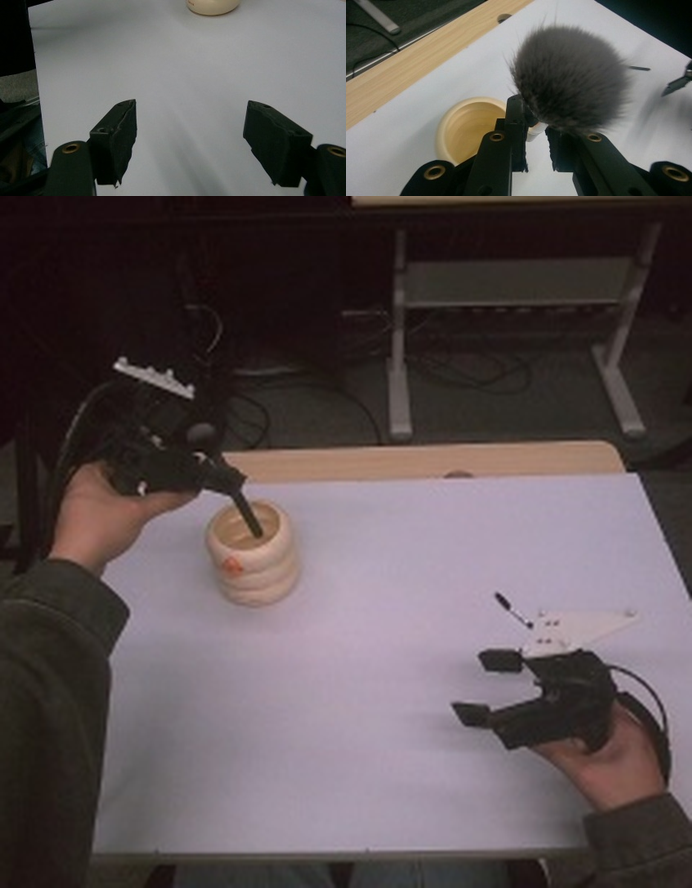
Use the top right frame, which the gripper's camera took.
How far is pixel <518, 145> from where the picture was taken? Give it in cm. As far as I can tell, pixel <518, 145> is 8.1 centimetres from the camera.
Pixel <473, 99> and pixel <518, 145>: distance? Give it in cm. distance from pixel <473, 99> to pixel <518, 145> is roughly 14.9 centimetres
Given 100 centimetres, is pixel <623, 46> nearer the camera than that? yep
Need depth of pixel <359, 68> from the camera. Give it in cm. The distance between the lens and pixel <359, 68> is 100.5 centimetres.
